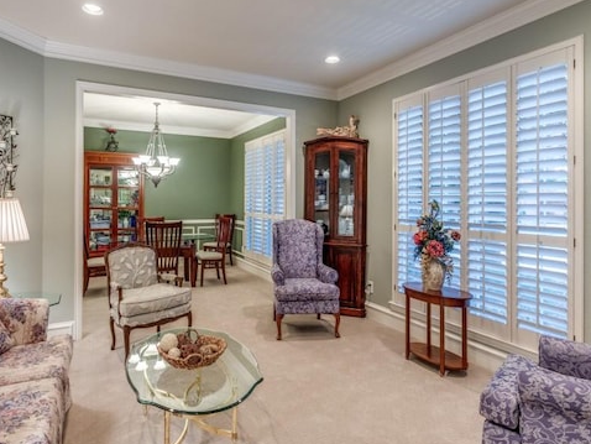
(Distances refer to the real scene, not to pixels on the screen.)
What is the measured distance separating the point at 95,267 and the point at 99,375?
275 centimetres

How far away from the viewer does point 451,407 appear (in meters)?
2.57

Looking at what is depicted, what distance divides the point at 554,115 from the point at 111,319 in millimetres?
3966

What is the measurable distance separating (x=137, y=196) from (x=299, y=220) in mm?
3939

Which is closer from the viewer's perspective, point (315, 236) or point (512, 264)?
point (512, 264)

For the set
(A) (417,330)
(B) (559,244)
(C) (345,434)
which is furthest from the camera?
(A) (417,330)

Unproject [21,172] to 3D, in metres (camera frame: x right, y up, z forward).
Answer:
(-2.45, 0.45, 3.10)

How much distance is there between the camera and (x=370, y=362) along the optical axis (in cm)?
322

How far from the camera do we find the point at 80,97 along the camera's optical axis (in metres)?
3.40

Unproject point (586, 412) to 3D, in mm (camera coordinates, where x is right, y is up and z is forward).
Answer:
(1092, -709, 1493)

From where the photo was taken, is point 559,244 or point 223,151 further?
point 223,151

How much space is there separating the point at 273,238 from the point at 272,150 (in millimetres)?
2352

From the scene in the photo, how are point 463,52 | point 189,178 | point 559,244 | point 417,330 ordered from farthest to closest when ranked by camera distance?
point 189,178 > point 417,330 > point 463,52 > point 559,244

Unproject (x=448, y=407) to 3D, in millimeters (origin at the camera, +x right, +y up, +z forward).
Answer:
(1000, -1211, 2565)

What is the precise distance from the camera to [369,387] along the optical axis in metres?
2.80

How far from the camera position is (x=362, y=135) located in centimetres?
446

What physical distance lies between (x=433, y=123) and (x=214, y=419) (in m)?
3.08

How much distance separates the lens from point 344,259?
14.5ft

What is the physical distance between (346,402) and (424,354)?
98 centimetres

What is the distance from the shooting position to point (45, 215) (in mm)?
3332

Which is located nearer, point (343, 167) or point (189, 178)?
point (343, 167)

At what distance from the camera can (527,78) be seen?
277 centimetres

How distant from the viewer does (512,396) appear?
1691 millimetres
